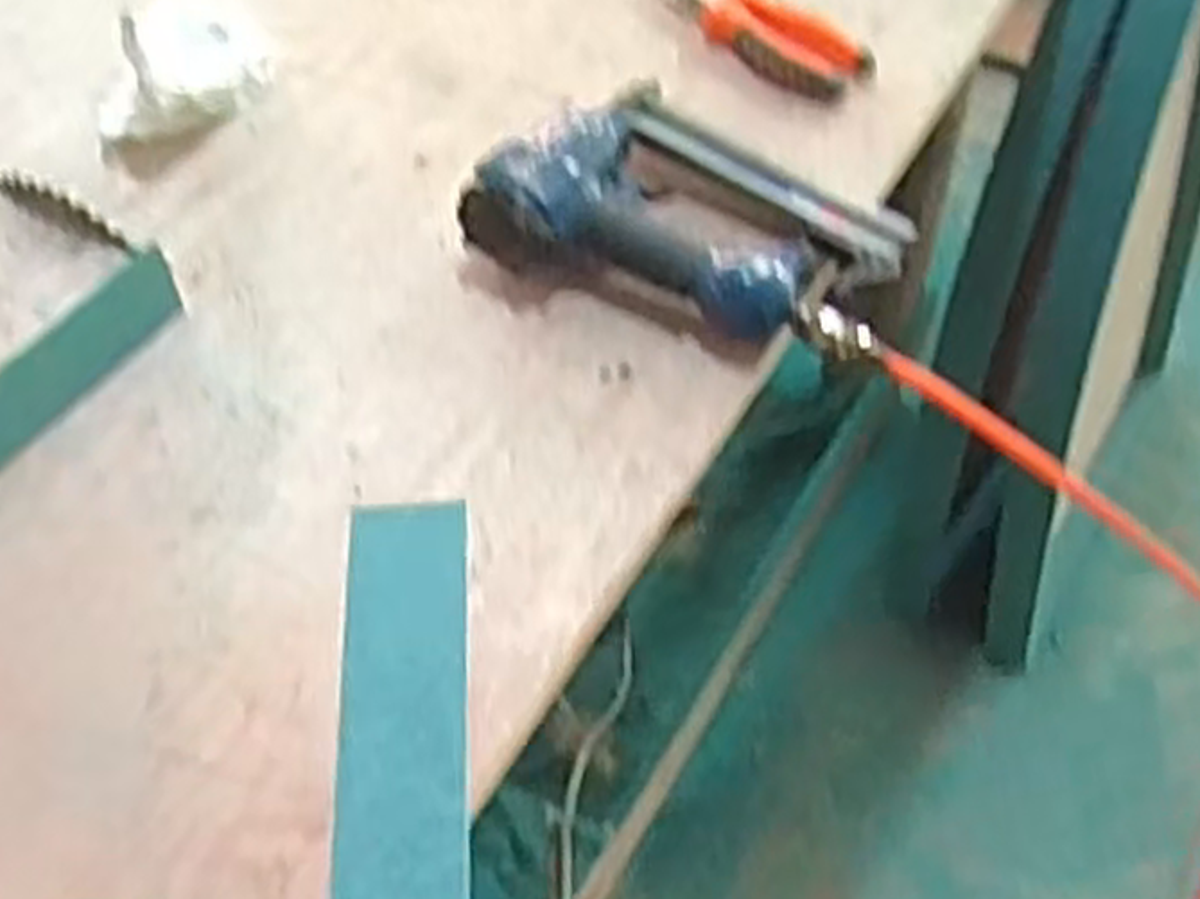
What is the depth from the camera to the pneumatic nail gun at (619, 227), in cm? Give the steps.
Opposite edges: (459, 201), (916, 238)
Actual size across the line of sight ≈ 27.1 cm
Size in the image = √((916 - 459)² + (238 - 201)²) = 458 px
Focal length ≈ 1440 px
Depth = focal length · actual size / size in the image = 1440 · 27.1 / 458 = 85.2 cm
